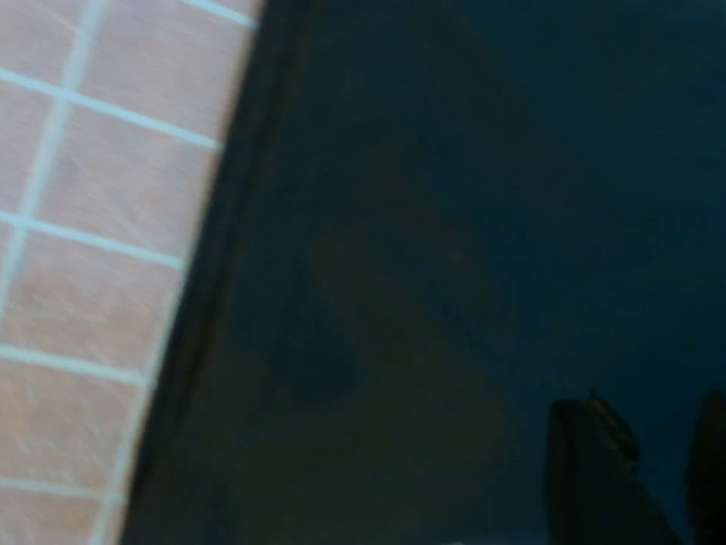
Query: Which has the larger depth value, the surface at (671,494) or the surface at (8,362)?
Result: surface at (671,494)
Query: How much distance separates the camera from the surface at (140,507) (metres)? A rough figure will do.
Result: 0.23
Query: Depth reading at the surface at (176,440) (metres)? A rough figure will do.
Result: 0.23
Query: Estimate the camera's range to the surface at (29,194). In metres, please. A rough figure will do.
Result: 0.21
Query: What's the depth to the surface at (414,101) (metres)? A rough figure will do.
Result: 0.23
